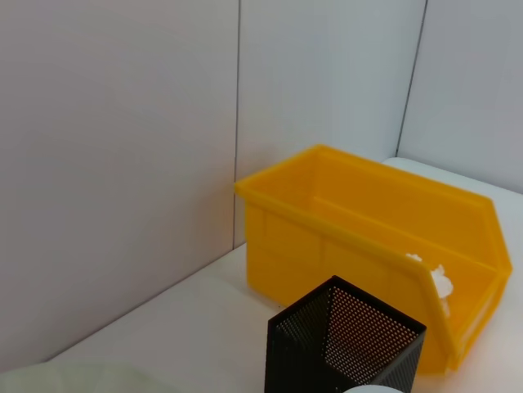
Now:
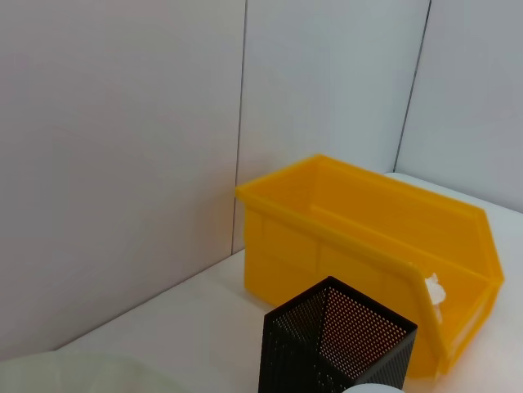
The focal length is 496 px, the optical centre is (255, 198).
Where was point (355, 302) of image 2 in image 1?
[361, 302]
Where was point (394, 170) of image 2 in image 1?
[396, 155]
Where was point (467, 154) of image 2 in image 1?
[471, 137]
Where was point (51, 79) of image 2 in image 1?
[38, 80]
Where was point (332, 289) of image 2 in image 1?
[337, 289]
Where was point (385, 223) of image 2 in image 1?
[389, 214]
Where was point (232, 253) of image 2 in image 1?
[233, 247]
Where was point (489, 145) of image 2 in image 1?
[493, 127]
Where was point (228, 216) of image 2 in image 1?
[228, 211]
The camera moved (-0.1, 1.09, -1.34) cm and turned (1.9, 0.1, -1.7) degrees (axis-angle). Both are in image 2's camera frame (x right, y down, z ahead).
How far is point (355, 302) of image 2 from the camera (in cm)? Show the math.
In image 1: (361, 302)
Lens distortion: small
With the camera's turn undone = (361, 302) rotated by (-1.9, -0.1, 1.7) degrees = (358, 322)
Disparity in y = 322 − 302 = 20 px
Pixels from centre = 322 − 198 = 124 px
Depth = (focal length × move down − pixels from centre × move ahead) ÷ disparity = (496 × 1.09 − 124 × (-1.34)) ÷ 20 = (540.64 − (-166.16)) ÷ 20 = 706.8 ÷ 20 = 35.3 cm
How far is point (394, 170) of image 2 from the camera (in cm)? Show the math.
In image 1: (396, 155)
Lens distortion: small
With the camera's turn undone = (396, 155) rotated by (-1.9, -0.1, 1.7) degrees = (396, 176)
Disparity in y = 176 − 170 = 6 px, too small to triangulate
Depth by eye ≈ 87.5 cm
